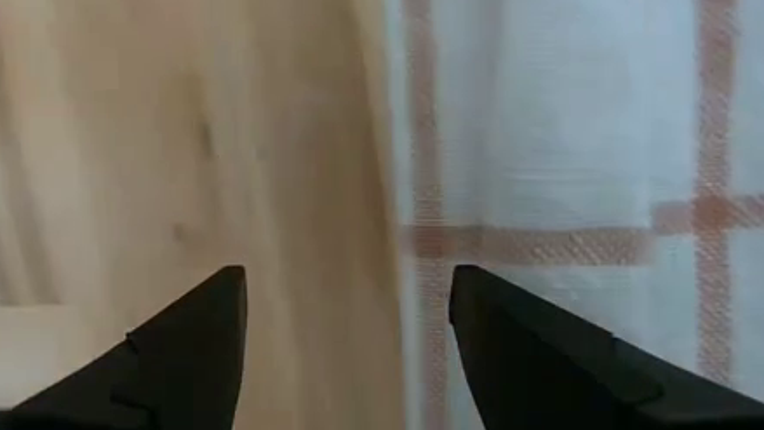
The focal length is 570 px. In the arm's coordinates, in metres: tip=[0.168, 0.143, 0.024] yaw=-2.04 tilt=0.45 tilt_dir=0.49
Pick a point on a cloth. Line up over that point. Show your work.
Cloth: at (566, 143)
Where the gripper would land: (389, 261)
Offset right in the image ≈ 0.038 m
Offset up in the image ≈ 0.028 m
Image right, in the arm's axes = (cos(yaw), sin(yaw)) = (cos(-2.04), sin(-2.04)) = (-0.452, -0.892)
Image up, in the arm's axes = (-sin(yaw), cos(yaw)) = (0.892, -0.452)
Move = offset right × image right + offset up × image up = 0.038 × (-0.452, -0.892) + 0.028 × (0.892, -0.452) = (0.008, -0.047) m
Goal = tip + move = (0.168, 0.143) + (0.008, -0.047) = (0.176, 0.096) m
Distance to move = √(0.008² + (-0.047)²) = 0.048 m
Lined up to begin with (within 0.02 m)? 0.048 ≥ 0.02, so no
